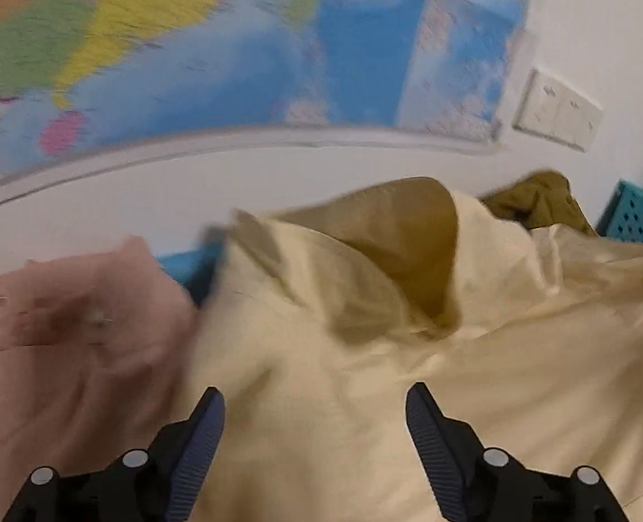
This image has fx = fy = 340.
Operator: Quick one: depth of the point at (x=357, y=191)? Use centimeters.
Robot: Roughly 31.5 centimeters from the viewpoint.
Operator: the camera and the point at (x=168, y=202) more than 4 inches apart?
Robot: Yes.
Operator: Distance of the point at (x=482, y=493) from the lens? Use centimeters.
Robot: It's about 5.9 centimeters away.
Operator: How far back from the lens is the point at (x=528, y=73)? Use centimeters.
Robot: It's about 29.3 centimeters away.
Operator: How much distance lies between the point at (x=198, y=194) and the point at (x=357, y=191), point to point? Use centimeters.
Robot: Roughly 14.5 centimeters in a straight line.
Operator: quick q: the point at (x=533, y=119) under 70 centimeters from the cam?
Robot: Yes.
